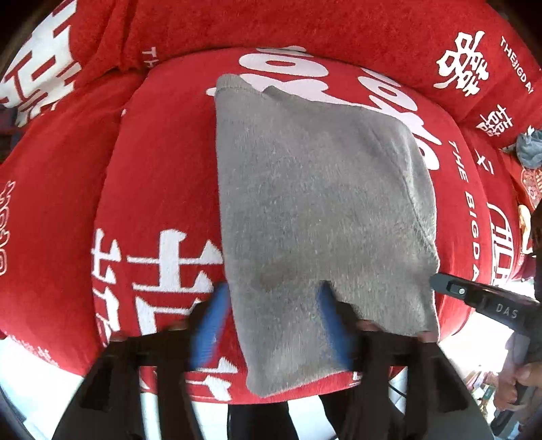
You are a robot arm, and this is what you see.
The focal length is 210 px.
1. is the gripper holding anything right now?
No, nothing between the jaws
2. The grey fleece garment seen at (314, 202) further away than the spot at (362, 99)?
No.
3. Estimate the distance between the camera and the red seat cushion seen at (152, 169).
About 190 millimeters.
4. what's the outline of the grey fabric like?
It's an irregular, roughly four-sided shape with rounded corners, a wavy edge and a narrow point at the bottom left.
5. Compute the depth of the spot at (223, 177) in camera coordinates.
About 150 millimeters.
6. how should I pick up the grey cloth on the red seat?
Pinch a loose edge or fold and lift slowly, so you don't grab the red seat cover underneath.
